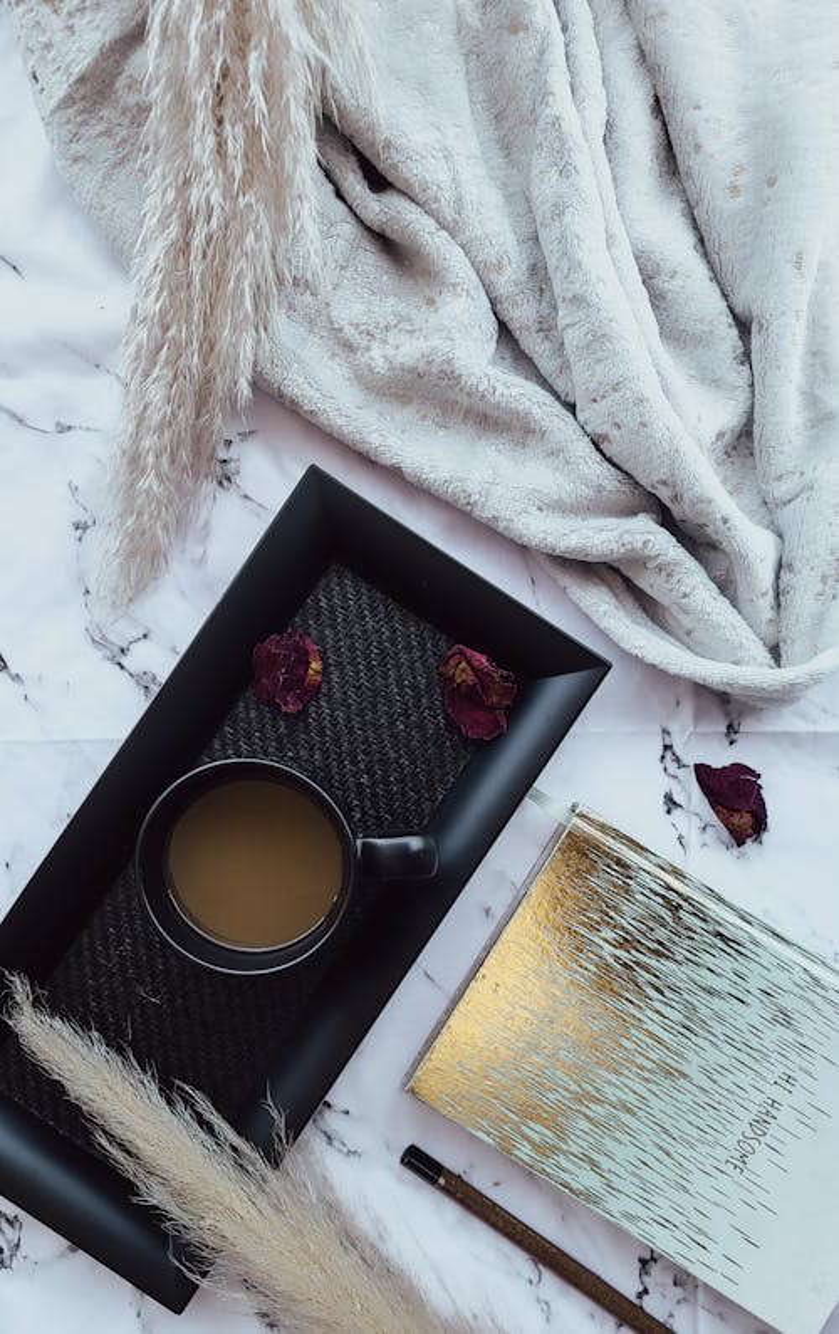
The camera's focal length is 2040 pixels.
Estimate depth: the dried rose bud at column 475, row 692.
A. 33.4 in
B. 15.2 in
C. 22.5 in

A

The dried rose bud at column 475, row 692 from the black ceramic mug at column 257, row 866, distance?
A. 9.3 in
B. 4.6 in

B

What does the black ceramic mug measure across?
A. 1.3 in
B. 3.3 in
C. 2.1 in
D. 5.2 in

B

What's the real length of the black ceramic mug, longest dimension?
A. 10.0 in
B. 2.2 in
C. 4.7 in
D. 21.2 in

C

